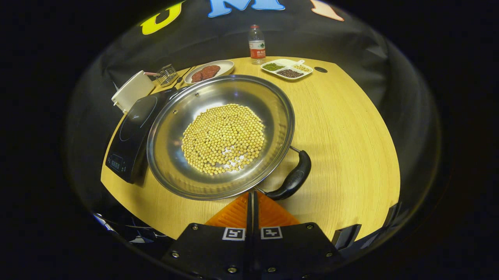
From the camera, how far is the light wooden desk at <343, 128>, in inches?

Its depth is about 9.0 in.

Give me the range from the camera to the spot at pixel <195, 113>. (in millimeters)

Somewhere near 267 mm.

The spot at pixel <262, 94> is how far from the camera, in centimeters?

Roughly 22.7 cm.

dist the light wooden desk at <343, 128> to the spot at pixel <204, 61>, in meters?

They're about 0.722 m apart.

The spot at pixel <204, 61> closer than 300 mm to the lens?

No

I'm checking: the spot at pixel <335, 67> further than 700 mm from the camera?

No

